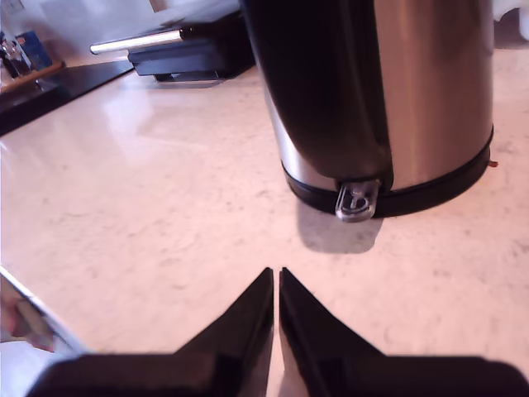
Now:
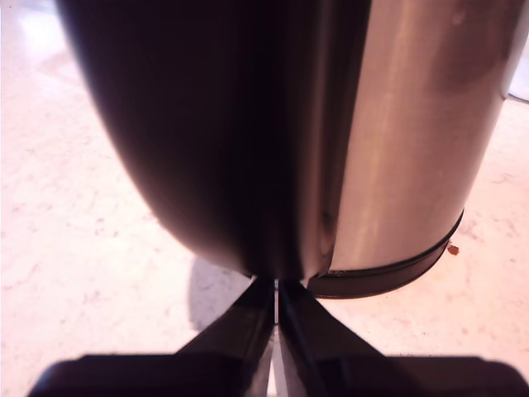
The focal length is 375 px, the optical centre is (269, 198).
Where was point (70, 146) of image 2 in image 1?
[191, 168]
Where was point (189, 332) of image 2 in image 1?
[306, 249]
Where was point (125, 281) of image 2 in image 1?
[256, 231]
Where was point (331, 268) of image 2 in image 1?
[395, 187]
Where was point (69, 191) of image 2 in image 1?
[201, 192]
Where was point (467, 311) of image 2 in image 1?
[510, 200]
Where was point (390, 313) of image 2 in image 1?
[449, 213]
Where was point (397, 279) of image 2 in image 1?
[450, 189]
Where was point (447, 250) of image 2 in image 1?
[489, 165]
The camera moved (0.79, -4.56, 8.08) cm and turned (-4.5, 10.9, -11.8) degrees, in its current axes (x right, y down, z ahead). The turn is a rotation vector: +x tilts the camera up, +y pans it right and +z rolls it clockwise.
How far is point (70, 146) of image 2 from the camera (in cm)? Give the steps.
Match in image 1: (191, 168)
Lens distortion: small
With the camera's turn undone = (191, 168) rotated by (4.5, -10.9, 11.8) degrees = (123, 111)
Disparity in x = 123 - 70 = 53 px
Pixels from centre = 123 - 269 = -146 px
Depth = (focal length · move right - pixels from centre · move ahead) / disparity = (375 · 0.79 - (-146) · 8.08) / 53 = (296.25 - (-1179.68)) / 53 = 1475.93 / 53 = 27.8 cm
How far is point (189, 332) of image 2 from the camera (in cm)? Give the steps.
Match in image 1: (306, 249)
Lens distortion: small
With the camera's turn undone = (306, 249) rotated by (4.5, -10.9, 11.8) degrees = (227, 219)
Disparity in y = 219 - 332 = -113 px
Pixels from centre = 219 - 198 = 21 px
Depth = (focal length · move down - pixels from centre · move ahead) / disparity = (375 · (-4.56) - 21 · 8.08) / (-113) = (-1710 - 169.68) / (-113) = -1879.68 / (-113) = 16.6 cm
